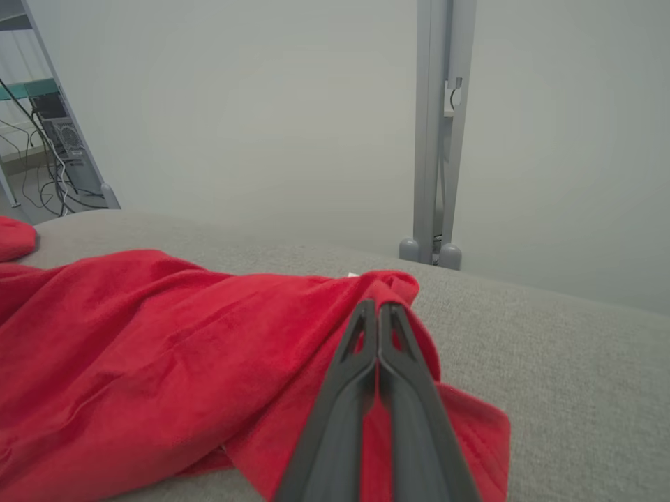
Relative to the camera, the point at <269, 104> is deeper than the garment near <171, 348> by 0.50m.
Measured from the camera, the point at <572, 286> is 0.51m away.
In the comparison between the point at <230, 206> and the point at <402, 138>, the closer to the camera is the point at <402, 138>.
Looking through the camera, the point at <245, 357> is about 0.15m away.
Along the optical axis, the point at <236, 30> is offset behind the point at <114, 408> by 0.47m.
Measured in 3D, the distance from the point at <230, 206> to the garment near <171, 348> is 0.73m.
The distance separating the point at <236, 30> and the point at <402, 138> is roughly 0.35m.
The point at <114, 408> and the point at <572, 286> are 0.60m apart.
